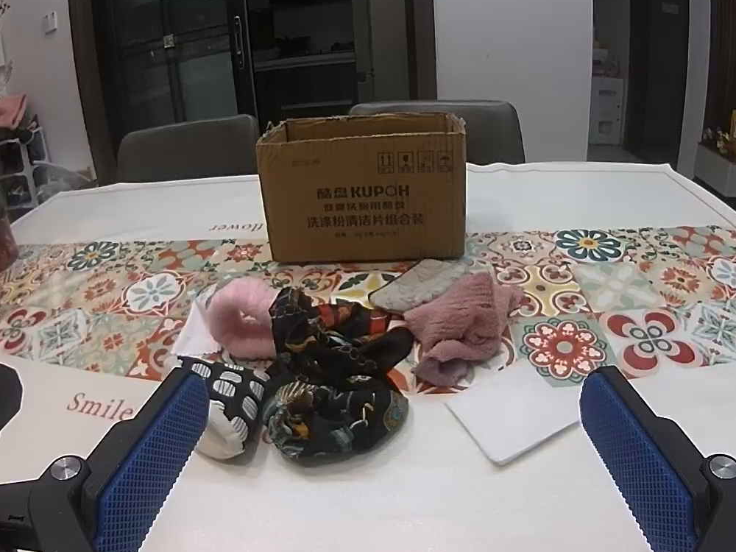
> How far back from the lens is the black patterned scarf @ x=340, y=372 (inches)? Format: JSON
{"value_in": 12.8}
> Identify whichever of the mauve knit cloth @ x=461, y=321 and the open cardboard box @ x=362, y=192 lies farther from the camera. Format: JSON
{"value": "open cardboard box"}
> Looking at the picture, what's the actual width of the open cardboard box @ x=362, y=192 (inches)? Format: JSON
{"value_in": 9.1}
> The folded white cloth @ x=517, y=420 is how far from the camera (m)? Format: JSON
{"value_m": 0.309}
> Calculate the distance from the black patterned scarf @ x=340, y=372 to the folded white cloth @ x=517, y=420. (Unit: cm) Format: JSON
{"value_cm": 13.7}
